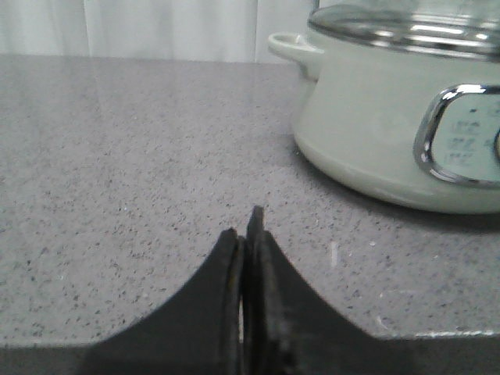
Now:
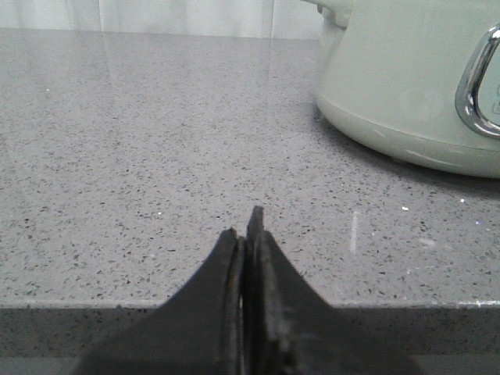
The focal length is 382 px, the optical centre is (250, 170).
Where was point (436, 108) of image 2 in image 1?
[398, 153]
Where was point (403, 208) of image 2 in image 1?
[371, 243]
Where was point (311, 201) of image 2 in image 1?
[289, 238]
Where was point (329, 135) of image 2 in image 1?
[307, 169]
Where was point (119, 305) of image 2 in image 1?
hidden
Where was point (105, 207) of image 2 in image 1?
[100, 248]
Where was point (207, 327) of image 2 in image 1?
on the gripper
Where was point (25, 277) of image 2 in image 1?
[30, 318]
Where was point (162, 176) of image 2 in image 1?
[152, 214]
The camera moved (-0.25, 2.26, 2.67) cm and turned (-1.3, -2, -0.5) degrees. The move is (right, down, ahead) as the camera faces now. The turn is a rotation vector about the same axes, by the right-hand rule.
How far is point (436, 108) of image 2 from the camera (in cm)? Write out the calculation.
Same point in image 1: (398, 153)
Lens distortion: small
Without the rotation = (398, 153) rotated by (1.3, 2, 0.5) degrees = (414, 145)
Shift in y = 145 - 108 = 37 px
Pixels from centre = 145 - 170 = -25 px
Depth = (focal length * move down - pixels from centre * move ahead) / shift = (382 * 2.26 - (-25) * 2.67) / 37 = (863.32 - (-66.75)) / 37 = 930.07 / 37 = 25.1 cm
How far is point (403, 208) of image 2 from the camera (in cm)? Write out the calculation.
Same point in image 1: (371, 243)
Lens distortion: small
Without the rotation = (371, 243) rotated by (1.3, 2, 0.5) degrees = (385, 236)
Shift in y = 236 - 208 = 28 px
Pixels from centre = 236 - 170 = 66 px
Depth = (focal length * move down - pixels from centre * move ahead) / shift = (382 * 2.26 - 66 * 2.67) / 28 = (863.32 - 176.22) / 28 = 687.1 / 28 = 24.5 cm
